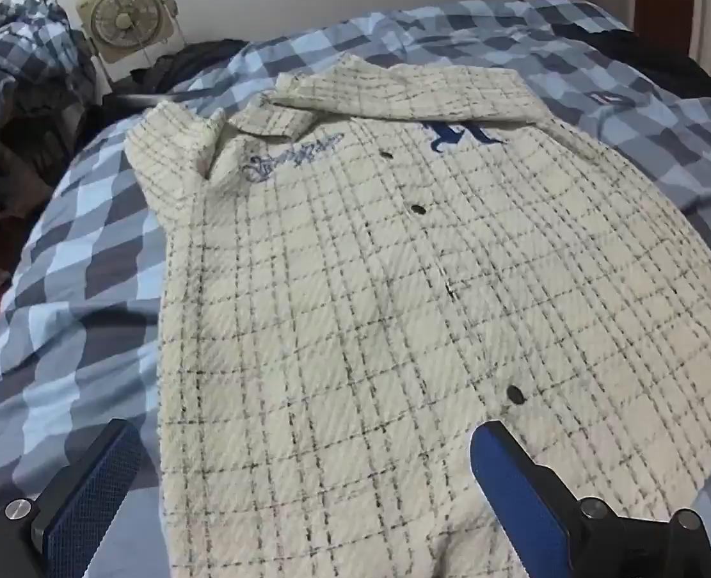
[request] How much distance separates the camera from pixel (232, 335)? Round it.
[reply] approx. 12 inches
[request] how far pixel (61, 221) from pixel (144, 95)
Round it.
[reply] approx. 16 inches
[request] Seen from the camera, which is farther off, pixel (61, 221) or pixel (98, 116)?
[reply] pixel (98, 116)
[request] i need the depth for pixel (617, 203)
Round it.
[reply] approx. 13 inches
